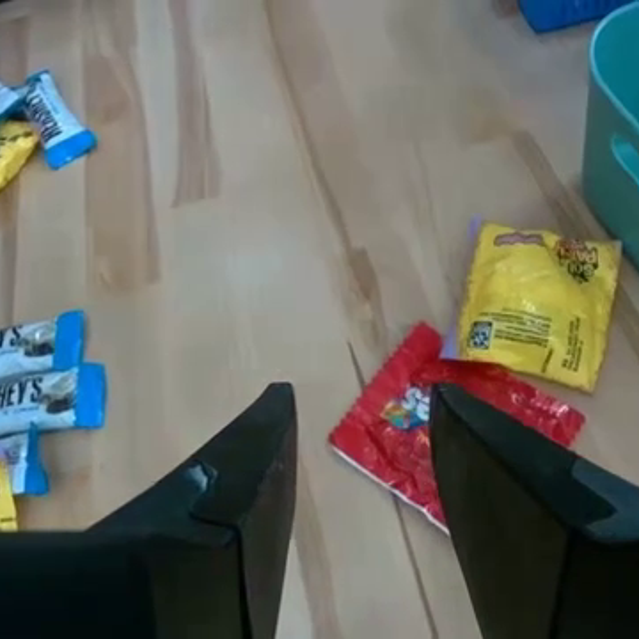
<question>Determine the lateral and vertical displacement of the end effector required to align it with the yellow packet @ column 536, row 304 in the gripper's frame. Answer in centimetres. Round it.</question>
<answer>8 centimeters right / 3 centimeters down</answer>
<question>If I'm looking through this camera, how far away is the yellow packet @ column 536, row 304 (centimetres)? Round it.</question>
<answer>25 centimeters</answer>
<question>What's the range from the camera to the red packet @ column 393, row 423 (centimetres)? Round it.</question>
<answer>25 centimeters</answer>
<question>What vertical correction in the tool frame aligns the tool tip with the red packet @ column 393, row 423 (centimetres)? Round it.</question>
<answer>8 centimeters down</answer>
